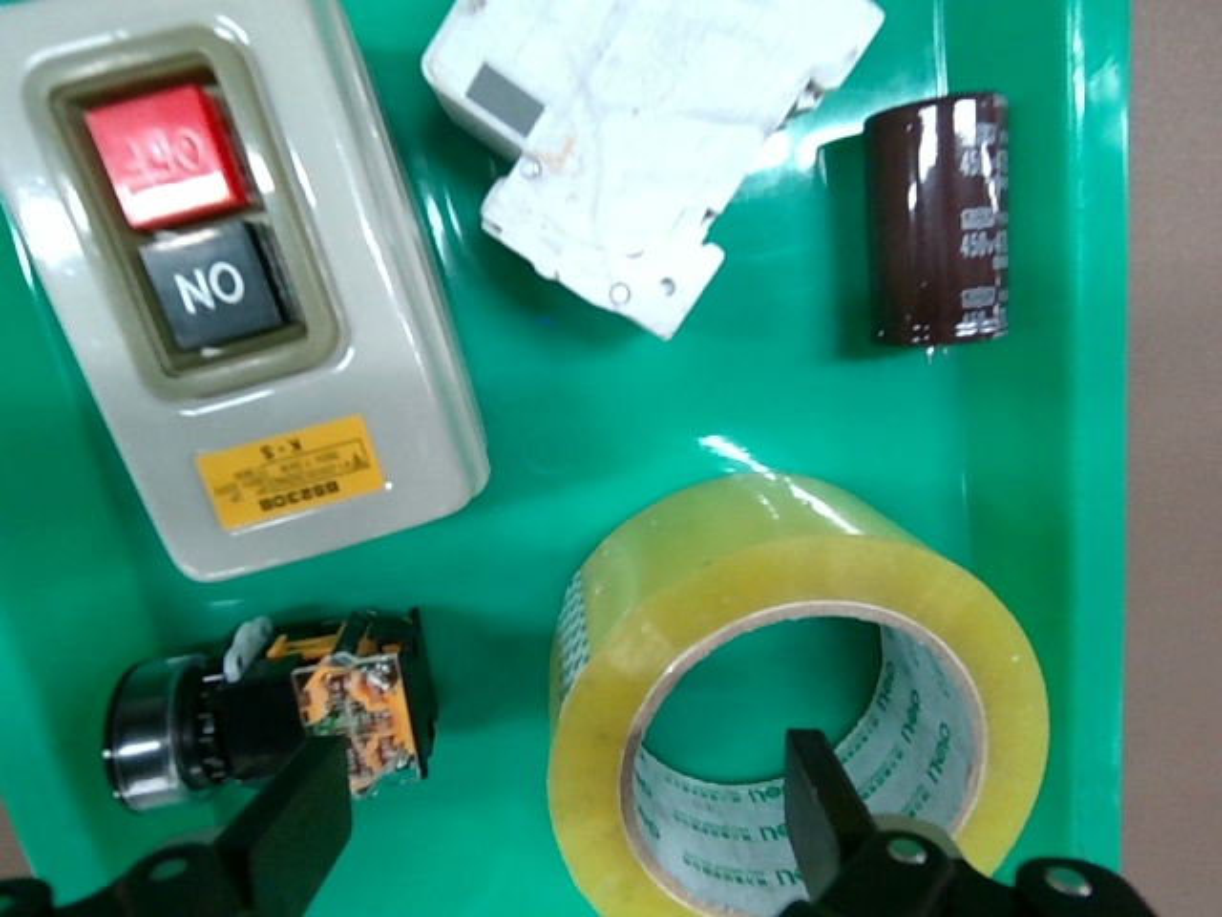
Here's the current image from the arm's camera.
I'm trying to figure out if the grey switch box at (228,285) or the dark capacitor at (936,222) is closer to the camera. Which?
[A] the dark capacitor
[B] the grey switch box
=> B
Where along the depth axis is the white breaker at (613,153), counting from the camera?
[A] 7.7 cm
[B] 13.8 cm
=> B
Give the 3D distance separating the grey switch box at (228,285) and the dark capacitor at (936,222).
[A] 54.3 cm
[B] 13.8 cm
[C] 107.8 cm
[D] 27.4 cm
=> B
